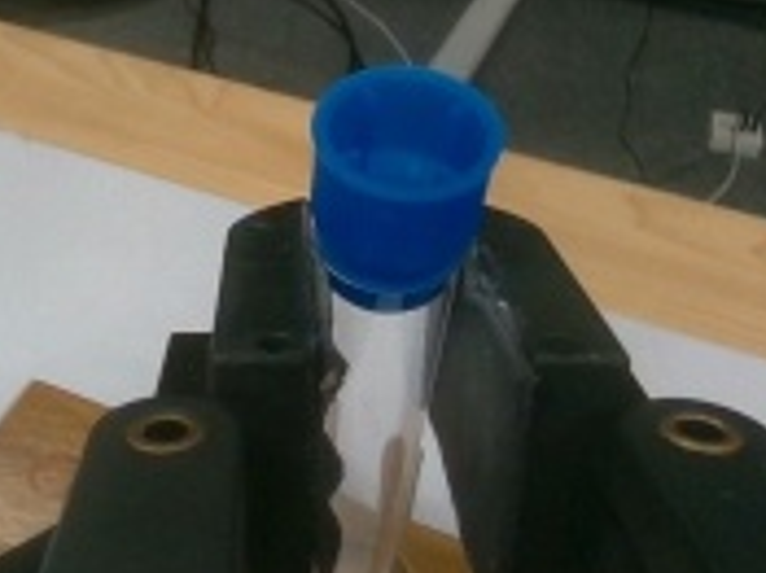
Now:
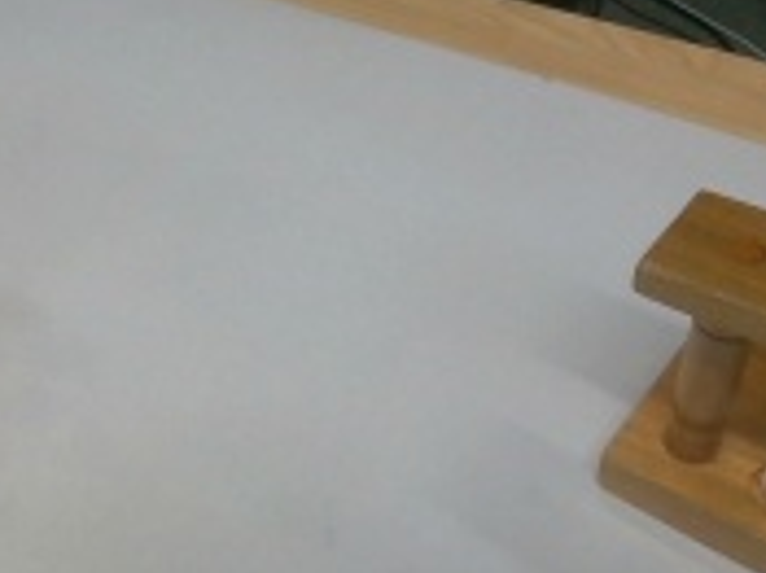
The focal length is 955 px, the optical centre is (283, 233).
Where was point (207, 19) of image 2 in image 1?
out of view
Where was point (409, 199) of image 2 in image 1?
out of view
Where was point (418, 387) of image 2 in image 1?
out of view
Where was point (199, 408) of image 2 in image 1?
out of view
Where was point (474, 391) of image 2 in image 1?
out of view
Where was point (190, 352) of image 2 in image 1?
out of view
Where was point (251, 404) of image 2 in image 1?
out of view
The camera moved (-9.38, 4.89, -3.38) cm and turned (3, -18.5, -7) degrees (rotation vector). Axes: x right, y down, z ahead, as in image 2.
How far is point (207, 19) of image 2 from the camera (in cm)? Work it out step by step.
Same point in image 1: out of view, so can't triangulate
Estimated depth: about 52.7 cm
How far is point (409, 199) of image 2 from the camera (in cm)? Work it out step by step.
Same point in image 1: out of view, so can't triangulate
Estimated depth: about 38.2 cm
